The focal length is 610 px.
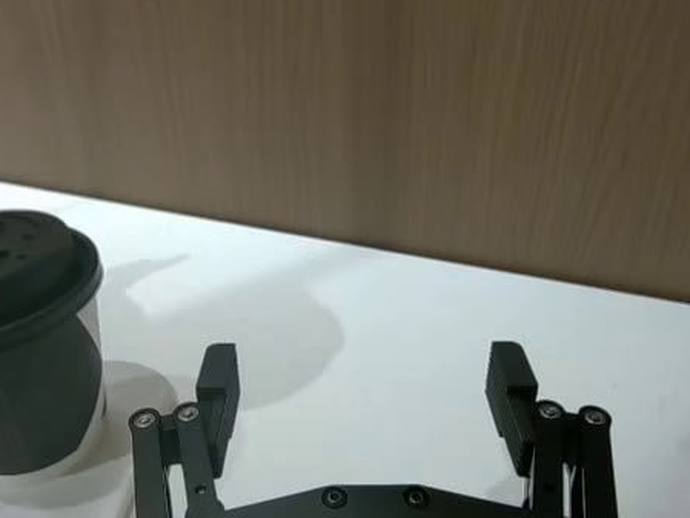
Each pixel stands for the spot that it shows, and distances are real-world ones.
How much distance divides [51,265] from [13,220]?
4.5cm

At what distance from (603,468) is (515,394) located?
27mm

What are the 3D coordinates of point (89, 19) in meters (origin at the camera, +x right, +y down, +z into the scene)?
(-0.189, -0.177, 0.431)

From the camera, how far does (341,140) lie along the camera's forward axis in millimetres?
413

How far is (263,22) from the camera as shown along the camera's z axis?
1.271 ft

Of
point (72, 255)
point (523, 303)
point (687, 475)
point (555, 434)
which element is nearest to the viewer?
point (555, 434)

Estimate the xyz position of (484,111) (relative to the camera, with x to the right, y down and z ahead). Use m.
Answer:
(0.085, -0.090, 0.370)

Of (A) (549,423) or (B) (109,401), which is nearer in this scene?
(A) (549,423)

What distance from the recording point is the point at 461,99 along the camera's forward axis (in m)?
0.37

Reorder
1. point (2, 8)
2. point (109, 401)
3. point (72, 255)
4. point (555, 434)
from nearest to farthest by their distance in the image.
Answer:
1. point (555, 434)
2. point (72, 255)
3. point (109, 401)
4. point (2, 8)

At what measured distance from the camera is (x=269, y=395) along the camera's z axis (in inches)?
13.05

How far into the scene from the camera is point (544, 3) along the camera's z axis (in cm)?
32.7

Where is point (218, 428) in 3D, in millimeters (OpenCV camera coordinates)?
(-31, 42, 150)

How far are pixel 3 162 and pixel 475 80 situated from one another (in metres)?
0.44

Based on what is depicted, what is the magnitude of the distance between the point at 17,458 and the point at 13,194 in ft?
1.14

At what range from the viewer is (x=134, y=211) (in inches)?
19.62

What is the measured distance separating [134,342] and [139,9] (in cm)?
23.2

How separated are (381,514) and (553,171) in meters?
0.31

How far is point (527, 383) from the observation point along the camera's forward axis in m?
0.16

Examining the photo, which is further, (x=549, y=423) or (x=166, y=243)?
(x=166, y=243)

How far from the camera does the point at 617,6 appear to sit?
0.32 meters

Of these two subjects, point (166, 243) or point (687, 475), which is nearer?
point (687, 475)

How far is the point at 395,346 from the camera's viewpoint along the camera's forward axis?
1.188 ft
